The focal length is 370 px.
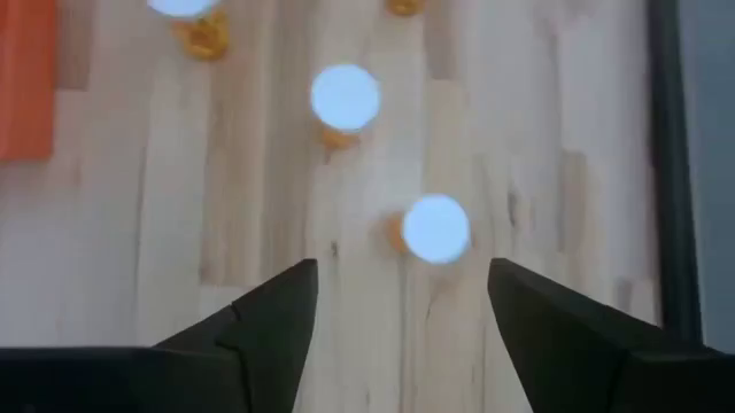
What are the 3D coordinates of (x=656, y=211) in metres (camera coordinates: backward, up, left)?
(-0.344, -0.003, -0.270)

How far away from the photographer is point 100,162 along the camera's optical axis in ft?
0.907

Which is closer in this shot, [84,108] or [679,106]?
[84,108]

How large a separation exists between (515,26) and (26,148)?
15.46 inches

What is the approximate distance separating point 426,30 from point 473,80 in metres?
0.061

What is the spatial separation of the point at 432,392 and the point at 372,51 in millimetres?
288

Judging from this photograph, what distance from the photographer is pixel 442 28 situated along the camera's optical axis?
32.8 cm

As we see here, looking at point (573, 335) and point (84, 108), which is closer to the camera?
point (573, 335)

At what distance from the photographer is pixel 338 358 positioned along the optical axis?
0.951 ft

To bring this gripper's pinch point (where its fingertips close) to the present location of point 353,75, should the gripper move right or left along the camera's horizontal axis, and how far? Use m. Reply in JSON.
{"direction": "left", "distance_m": 0.020}

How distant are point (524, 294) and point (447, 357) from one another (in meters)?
0.243

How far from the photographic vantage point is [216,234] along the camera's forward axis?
284 millimetres

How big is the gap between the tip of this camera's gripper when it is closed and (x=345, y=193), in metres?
0.198

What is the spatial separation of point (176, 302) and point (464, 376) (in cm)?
23.4

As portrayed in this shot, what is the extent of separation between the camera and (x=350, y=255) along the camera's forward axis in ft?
0.980

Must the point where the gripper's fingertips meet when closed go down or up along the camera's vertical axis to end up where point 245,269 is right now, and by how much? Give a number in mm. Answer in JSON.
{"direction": "down", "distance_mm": 28}

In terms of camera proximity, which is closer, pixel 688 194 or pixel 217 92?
pixel 217 92

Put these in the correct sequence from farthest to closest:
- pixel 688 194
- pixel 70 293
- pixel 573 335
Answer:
pixel 688 194 → pixel 70 293 → pixel 573 335

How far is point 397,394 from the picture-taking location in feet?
0.967

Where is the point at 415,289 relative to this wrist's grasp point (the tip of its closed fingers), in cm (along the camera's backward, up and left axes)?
(-19.5, -4.7, -2.8)

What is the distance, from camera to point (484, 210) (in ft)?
1.046

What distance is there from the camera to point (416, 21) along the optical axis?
12.79 inches

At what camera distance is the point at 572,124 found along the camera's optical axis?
339 millimetres

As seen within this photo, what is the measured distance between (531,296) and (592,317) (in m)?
0.015

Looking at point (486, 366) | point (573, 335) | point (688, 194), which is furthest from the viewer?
point (688, 194)

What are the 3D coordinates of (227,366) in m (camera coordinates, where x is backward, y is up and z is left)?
(-0.054, -0.023, 0.020)

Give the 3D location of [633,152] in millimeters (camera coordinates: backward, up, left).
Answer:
(-346, 53, -249)
